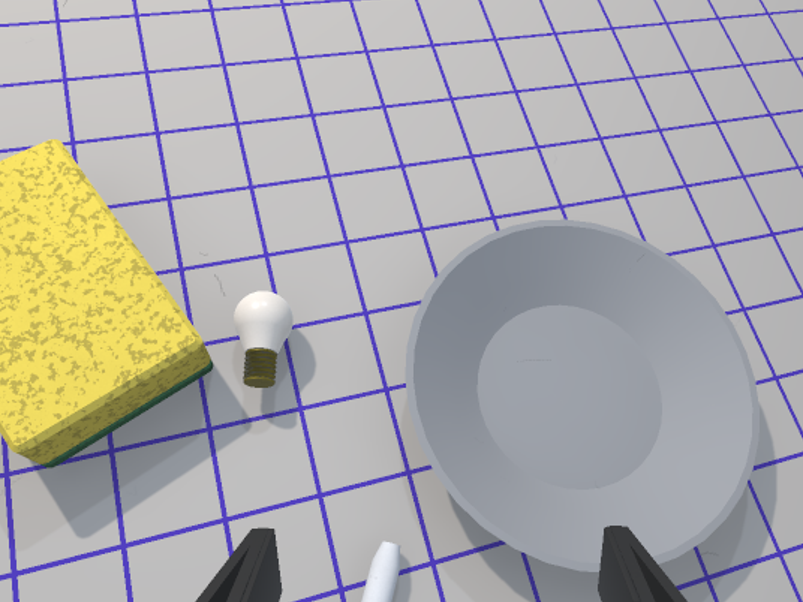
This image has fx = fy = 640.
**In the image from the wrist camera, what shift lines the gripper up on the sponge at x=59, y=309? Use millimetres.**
left 129 / up 17

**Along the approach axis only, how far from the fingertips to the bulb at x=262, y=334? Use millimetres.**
120

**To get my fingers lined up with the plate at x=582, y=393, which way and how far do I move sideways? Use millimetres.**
right 60

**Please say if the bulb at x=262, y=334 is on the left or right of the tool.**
left

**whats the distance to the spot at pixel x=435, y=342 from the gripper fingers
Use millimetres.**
130

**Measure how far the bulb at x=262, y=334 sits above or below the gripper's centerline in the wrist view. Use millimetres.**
up 3

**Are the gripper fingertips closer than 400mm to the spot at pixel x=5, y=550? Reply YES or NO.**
YES

